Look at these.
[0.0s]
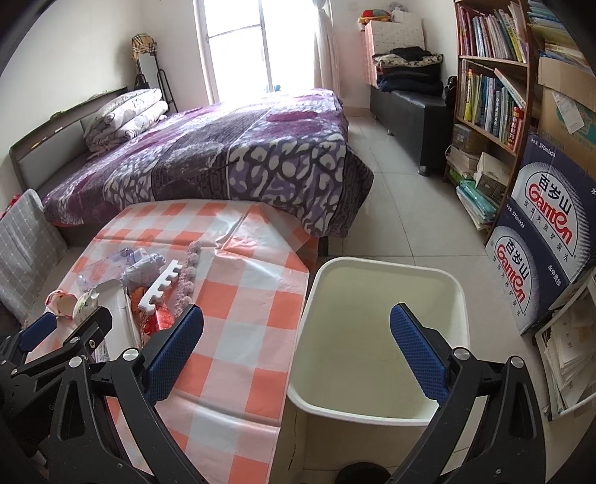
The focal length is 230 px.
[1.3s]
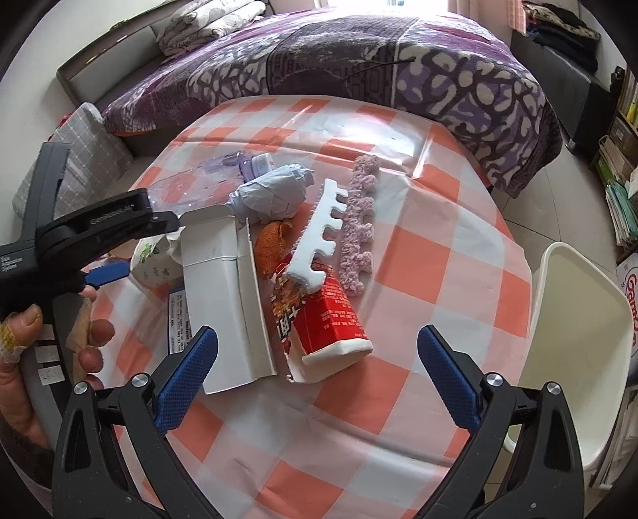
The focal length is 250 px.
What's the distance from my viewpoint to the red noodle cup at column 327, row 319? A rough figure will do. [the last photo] 15 centimeters.
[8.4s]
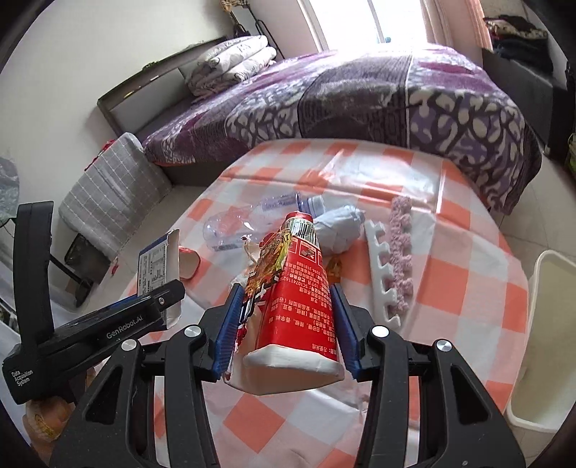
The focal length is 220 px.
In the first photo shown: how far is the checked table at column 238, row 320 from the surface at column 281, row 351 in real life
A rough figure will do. 7 centimeters.
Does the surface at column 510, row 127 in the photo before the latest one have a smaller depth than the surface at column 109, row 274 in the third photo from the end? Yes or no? Yes.
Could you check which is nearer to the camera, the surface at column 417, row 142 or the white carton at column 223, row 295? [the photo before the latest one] The white carton at column 223, row 295.
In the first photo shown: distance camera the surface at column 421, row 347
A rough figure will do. 7 centimeters.
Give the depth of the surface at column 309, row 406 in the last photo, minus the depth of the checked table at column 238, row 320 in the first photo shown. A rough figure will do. -11 centimeters.
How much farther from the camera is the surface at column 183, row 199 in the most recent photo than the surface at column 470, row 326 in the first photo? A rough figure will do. 68 centimeters.
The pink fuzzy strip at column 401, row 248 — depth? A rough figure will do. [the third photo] 23 centimeters.
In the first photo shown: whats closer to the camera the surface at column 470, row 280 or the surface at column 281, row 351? The surface at column 281, row 351.
